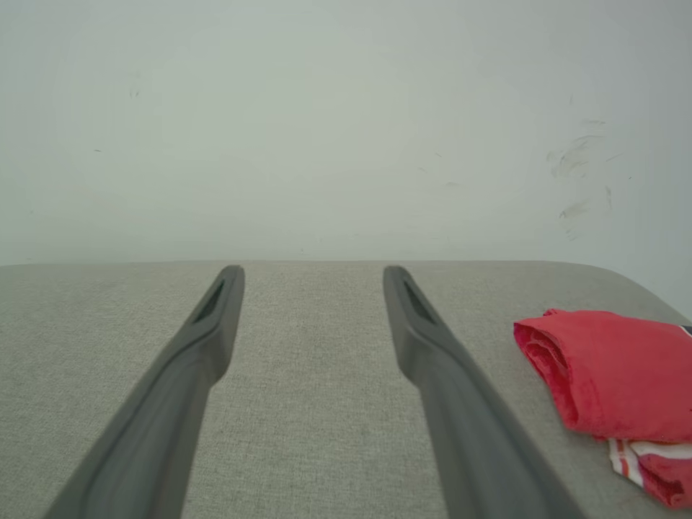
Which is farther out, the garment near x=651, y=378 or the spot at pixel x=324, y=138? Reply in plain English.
The spot at pixel x=324, y=138.
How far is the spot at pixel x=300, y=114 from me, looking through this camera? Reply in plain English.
59.2 cm from the camera.
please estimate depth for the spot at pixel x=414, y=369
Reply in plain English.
I'd say 8.5 cm.
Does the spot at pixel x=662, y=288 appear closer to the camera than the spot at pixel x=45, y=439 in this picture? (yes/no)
No
